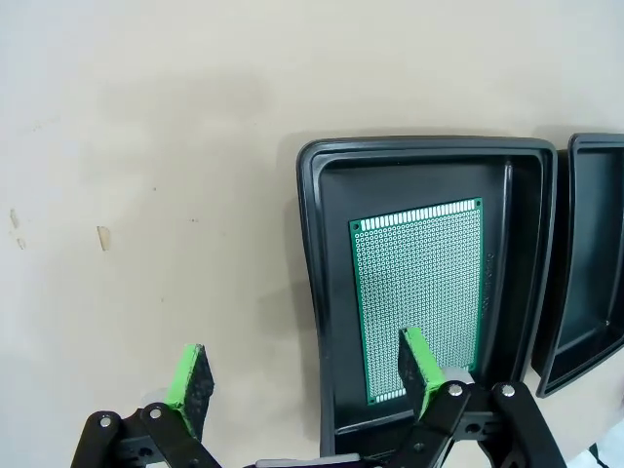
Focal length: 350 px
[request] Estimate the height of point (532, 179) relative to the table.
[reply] Its height is 21 mm.
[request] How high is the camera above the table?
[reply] It's 160 mm up.
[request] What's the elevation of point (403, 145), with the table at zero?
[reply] Its height is 28 mm.
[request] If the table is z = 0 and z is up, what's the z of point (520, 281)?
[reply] It's 17 mm up.
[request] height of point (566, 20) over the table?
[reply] It's 0 mm up.
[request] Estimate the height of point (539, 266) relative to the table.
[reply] Its height is 29 mm.
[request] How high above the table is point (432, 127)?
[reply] It's 0 mm up.
